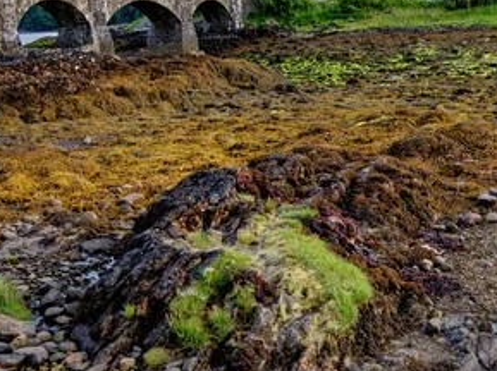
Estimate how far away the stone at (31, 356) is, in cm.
794.1
